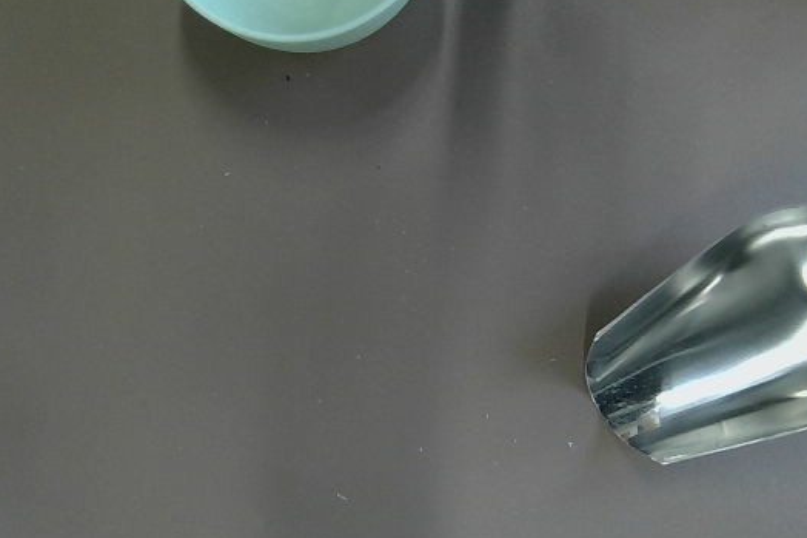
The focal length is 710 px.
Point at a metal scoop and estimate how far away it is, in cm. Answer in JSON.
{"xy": [787, 327], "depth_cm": 33.0}
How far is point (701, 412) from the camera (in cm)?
33.8
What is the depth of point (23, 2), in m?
0.372
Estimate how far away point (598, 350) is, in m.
0.341
